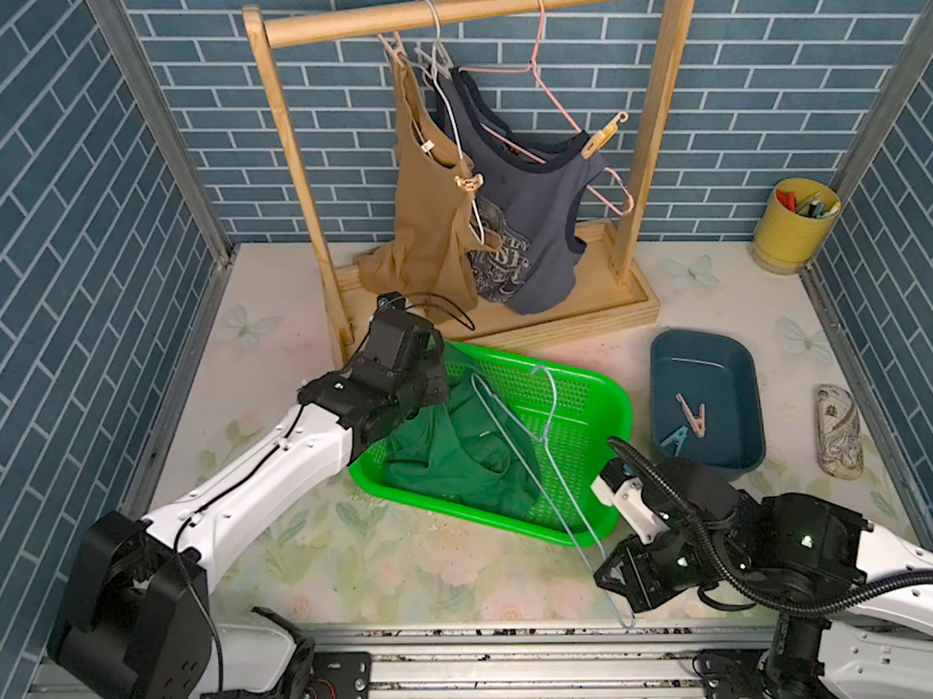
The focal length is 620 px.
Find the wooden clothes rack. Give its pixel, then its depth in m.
(627, 297), 1.156 m
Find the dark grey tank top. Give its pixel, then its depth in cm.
(526, 242), 100.1 cm
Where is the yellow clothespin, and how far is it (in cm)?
(597, 143), 77.1 cm
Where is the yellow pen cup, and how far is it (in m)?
(799, 212), 1.157 m
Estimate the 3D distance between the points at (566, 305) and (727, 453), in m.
0.352
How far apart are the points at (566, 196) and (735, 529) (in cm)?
48.2
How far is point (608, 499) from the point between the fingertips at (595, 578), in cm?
10.3
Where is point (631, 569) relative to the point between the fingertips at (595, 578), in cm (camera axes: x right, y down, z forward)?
2.0, -5.0, -9.2
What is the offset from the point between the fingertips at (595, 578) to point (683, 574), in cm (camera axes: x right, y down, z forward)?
6.8, -5.1, -10.6
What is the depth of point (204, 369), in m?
1.060
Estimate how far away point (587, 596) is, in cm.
82.3
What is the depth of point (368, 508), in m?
0.896
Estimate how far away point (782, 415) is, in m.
0.998
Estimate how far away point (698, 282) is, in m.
1.187
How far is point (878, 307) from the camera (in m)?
1.065
